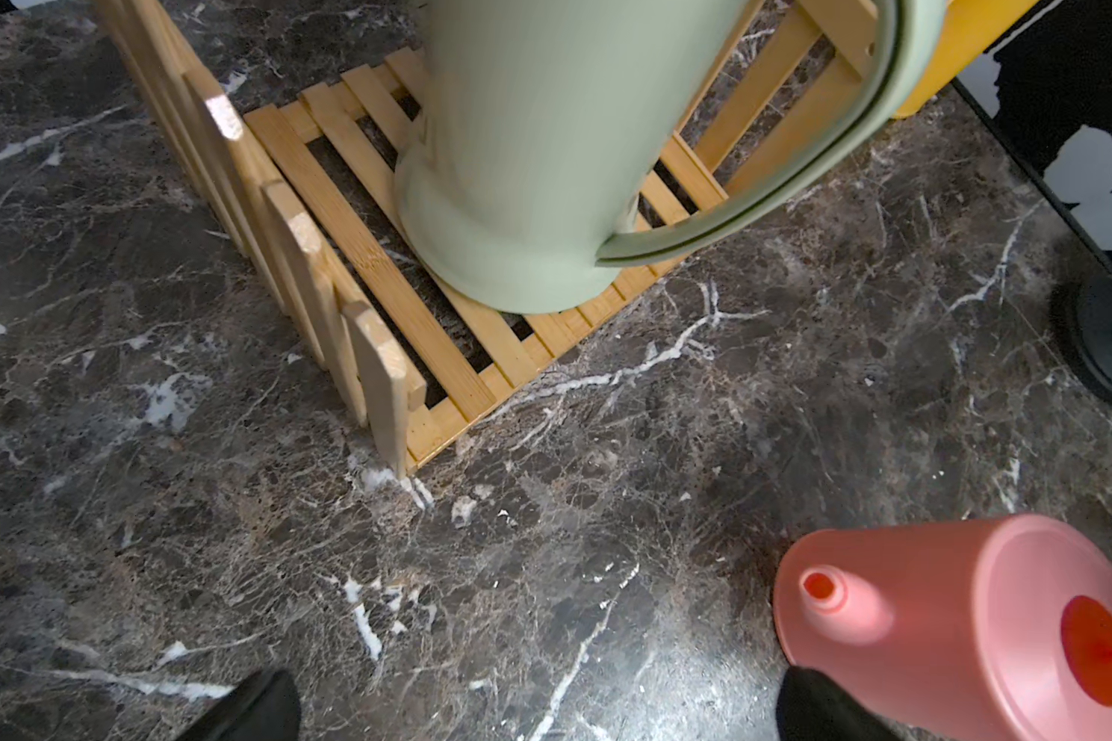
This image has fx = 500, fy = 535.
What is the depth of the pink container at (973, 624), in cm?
20.7
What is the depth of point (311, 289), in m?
0.14
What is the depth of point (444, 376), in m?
0.27
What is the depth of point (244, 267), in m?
0.28
